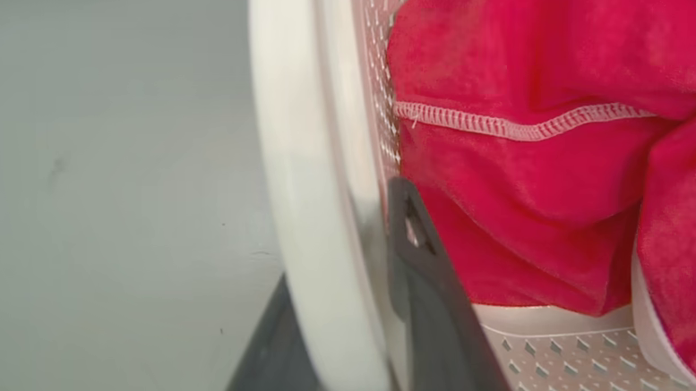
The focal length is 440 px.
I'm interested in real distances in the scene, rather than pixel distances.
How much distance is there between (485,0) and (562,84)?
3.5 centimetres

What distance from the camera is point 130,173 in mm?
239

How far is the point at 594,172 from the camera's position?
0.136 metres

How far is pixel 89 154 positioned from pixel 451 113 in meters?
0.201

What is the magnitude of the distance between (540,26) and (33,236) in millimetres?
263

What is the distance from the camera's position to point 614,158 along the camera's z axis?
0.134m

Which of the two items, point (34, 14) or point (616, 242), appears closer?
point (616, 242)

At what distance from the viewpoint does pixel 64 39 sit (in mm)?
243

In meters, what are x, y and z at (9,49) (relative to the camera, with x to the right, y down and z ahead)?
(-0.187, -0.081, 0.241)

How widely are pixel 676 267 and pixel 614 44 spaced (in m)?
0.070

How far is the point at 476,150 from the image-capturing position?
0.457 feet

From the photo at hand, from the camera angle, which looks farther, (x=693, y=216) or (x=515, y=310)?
(x=515, y=310)

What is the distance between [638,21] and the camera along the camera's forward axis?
116 millimetres

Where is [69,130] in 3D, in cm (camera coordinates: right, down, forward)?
(-15.1, -3.6, 24.1)

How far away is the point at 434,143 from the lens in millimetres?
145

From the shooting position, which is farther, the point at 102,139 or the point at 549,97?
the point at 102,139

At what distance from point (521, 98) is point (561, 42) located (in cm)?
2.0

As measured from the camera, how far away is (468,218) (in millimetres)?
157

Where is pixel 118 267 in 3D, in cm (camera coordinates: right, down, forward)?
(-11.9, 3.8, 23.5)

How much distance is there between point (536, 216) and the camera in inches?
5.63

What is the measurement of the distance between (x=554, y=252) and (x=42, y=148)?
0.258 metres
